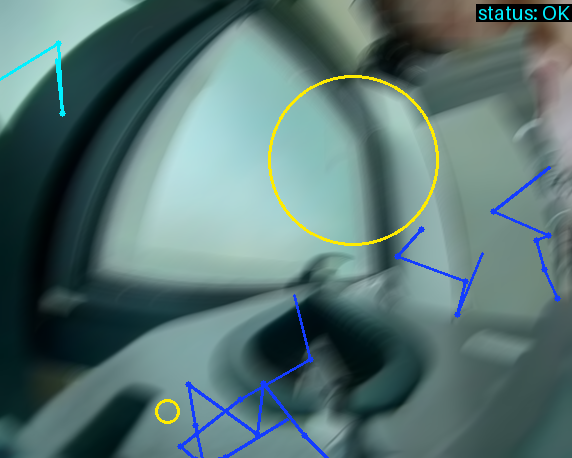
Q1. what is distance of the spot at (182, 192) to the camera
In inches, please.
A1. 11.2 in.

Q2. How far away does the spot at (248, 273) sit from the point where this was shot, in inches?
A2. 14.1 in.

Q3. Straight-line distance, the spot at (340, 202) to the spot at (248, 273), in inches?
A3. 17.2 in.

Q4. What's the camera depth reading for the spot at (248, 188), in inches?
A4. 14.9 in.

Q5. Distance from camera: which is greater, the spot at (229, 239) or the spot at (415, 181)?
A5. The spot at (415, 181).

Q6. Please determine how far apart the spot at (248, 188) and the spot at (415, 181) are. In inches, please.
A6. 28.2 in.

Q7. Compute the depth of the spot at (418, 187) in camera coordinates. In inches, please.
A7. 24.2 in.

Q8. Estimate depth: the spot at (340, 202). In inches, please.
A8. 24.8 in.

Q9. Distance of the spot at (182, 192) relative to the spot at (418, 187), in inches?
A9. 33.1 in.

